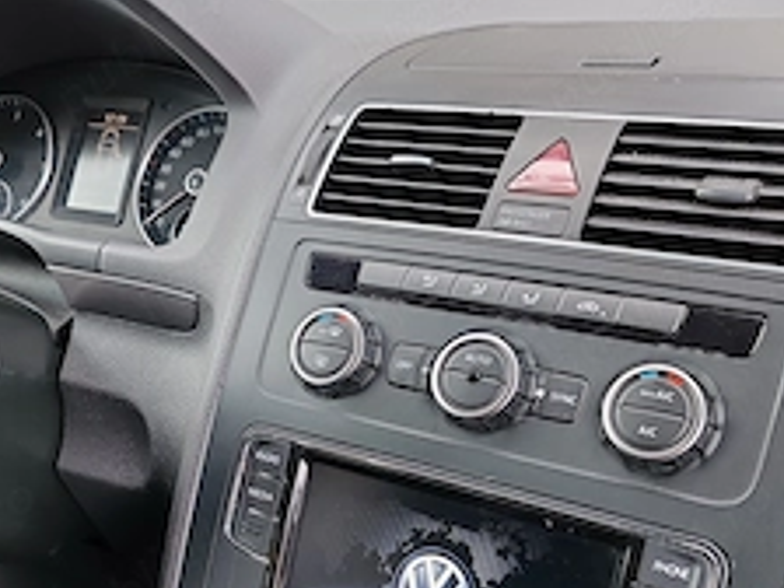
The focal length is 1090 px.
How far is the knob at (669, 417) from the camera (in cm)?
39.9
